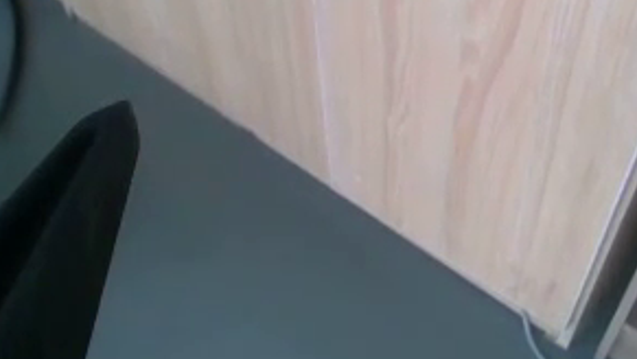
From the surface at <156, 55> to the surface at <298, 228> it is 394 mm.
The surface at <228, 198> sits 1176 mm from the camera.
In camera coordinates, the surface at <565, 119> has a depth of 723 mm.
From the viewpoint of this photo, the surface at <230, 42> is 1046 mm away.
The depth gap between the surface at <574, 283> and the farther surface at <156, 55> is 343 mm.
Straight-line distance, the surface at <565, 119> to the surface at <147, 215>: 702 mm.
The surface at <298, 228> lies at roughly 1134 mm from the camera.
The camera is separated from the surface at <147, 215> by 1174 mm.
